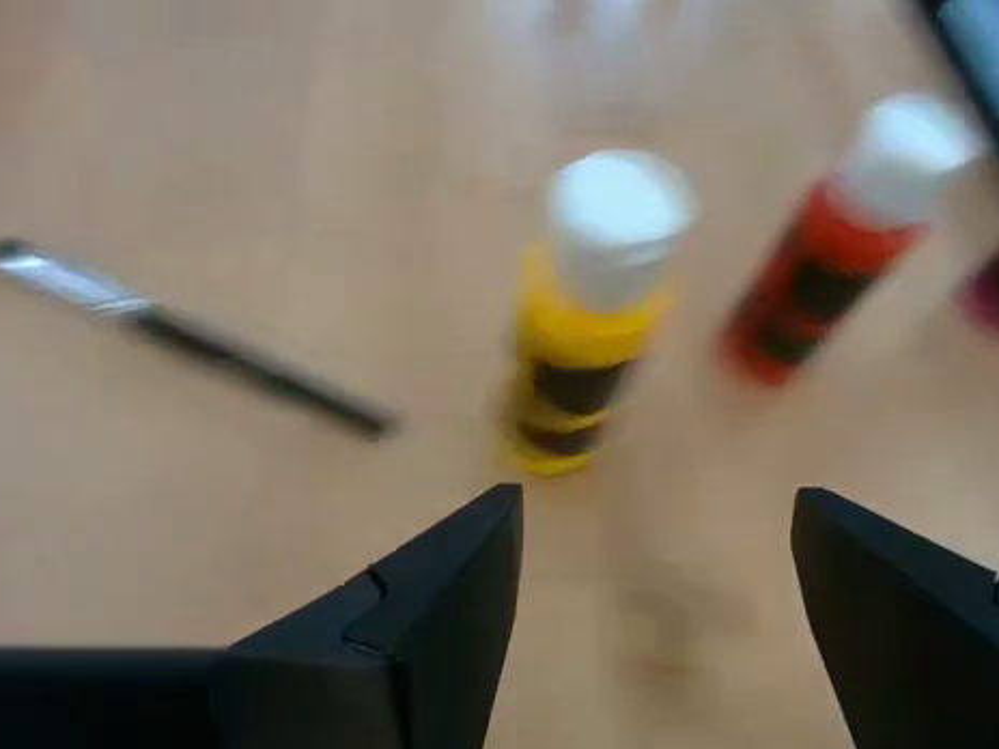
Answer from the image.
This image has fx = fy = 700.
Please tell me how far I should go up or down in the gripper's frame to center on the red pot at [834, 227]. Give it in mm. Reply in plain English.
34 millimeters up in the wrist view.
In this wrist-cam shot, should you move up or down to point straight at the yellow pot at [584, 302]? Reply in plain English.
Go up to aim at the yellow pot at [584, 302].
Moving forward 40 millimeters along where it's aimed, does the hand stay short of the red pot at [834, 227]? Answer yes or no.
Yes
How much reach is still needed along the approach axis to get level with the yellow pot at [584, 302] (mm)? Reply in plain English.
49 millimeters from the fingertips.
how far left or right do the fingers have to go to be in line with the yellow pot at [584, 302]
Give it in mm. Reply in plain English.
12 millimeters left, more or less.
how far is the red pot at [834, 227] off the gripper centerline, left or right (mm)? Reply in plain English.
Around 55 millimeters right.
